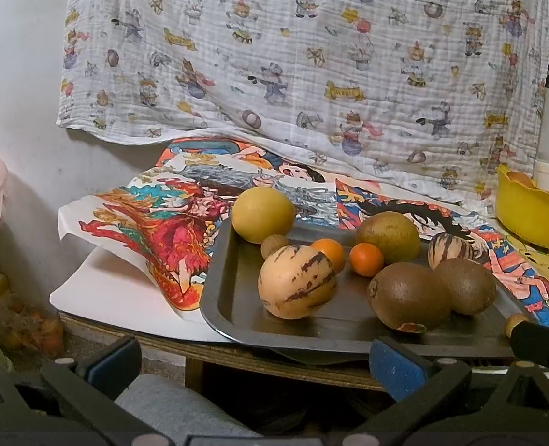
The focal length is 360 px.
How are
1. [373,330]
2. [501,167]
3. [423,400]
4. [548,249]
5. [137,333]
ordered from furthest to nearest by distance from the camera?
[501,167]
[548,249]
[373,330]
[137,333]
[423,400]

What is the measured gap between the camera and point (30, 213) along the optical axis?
78.2 centimetres

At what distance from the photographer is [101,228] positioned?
0.845 ft

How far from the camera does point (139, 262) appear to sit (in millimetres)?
246

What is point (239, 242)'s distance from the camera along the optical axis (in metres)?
0.344

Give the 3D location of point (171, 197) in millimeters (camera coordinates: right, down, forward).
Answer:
(-116, -30, 395)

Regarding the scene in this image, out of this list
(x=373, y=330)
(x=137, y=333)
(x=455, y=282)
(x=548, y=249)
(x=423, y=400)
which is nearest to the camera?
(x=423, y=400)

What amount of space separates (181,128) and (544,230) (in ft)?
2.258

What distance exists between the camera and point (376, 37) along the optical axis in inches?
21.83

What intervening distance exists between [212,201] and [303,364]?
0.242 meters

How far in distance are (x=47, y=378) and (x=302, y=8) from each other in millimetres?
634

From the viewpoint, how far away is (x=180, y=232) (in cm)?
34.1

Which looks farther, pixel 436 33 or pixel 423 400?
pixel 436 33

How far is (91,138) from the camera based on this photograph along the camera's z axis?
27.25 inches

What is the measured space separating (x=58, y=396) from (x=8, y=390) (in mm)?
13

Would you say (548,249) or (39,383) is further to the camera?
(548,249)

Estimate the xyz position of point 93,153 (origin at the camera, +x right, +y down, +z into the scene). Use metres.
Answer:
(-0.391, -0.158, 0.704)

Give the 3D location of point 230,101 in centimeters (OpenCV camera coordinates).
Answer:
(-7.7, -22.2, 62.3)

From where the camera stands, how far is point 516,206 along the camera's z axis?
1.712 feet

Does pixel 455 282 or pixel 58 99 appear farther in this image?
pixel 58 99

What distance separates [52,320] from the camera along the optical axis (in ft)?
2.849

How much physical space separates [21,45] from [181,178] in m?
0.613

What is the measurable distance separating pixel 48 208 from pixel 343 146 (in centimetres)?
71.2
